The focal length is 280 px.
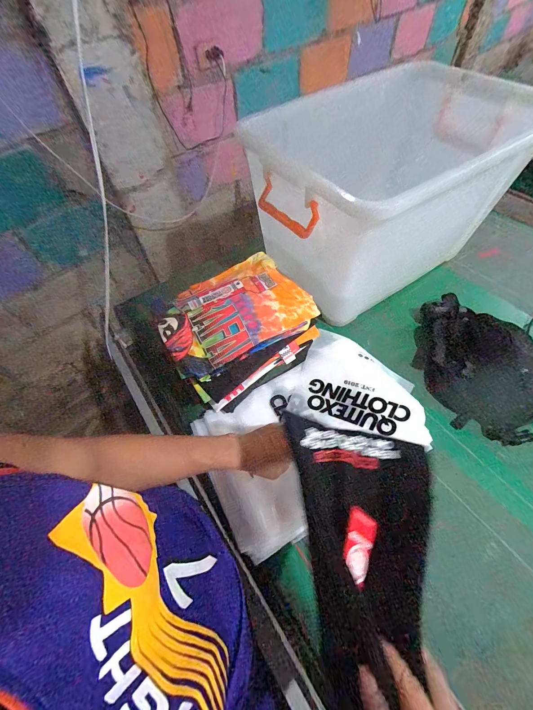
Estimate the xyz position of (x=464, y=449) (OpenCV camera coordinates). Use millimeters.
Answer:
(386, 184, 551)

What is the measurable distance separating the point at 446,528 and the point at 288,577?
0.296m

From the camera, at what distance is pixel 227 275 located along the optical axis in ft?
2.090

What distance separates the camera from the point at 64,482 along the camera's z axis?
255 millimetres

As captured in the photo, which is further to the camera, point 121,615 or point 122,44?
point 122,44

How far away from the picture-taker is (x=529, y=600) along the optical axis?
443mm

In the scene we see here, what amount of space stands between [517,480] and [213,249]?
1543 mm

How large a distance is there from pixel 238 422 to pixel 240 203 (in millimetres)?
1414

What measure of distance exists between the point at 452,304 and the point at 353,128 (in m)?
0.561

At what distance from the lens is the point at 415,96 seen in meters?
0.777

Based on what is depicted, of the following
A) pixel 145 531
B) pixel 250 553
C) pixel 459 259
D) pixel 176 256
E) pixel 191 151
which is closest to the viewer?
pixel 145 531

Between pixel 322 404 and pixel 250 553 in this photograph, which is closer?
pixel 250 553

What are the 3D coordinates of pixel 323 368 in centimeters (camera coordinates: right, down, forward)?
(12.3, 3.0, 61.3)

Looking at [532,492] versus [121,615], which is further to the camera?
[532,492]

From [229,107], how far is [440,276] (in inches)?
45.53

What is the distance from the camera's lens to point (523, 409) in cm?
55.1

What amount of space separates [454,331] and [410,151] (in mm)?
601

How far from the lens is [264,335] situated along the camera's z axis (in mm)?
538

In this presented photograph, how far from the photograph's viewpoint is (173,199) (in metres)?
1.282

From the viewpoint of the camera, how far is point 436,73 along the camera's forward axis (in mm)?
737

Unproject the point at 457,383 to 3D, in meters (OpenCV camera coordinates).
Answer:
(0.413, 0.063, 0.613)

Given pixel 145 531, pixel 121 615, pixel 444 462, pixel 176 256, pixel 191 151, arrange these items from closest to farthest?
pixel 121 615
pixel 145 531
pixel 444 462
pixel 191 151
pixel 176 256

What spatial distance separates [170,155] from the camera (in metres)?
1.234
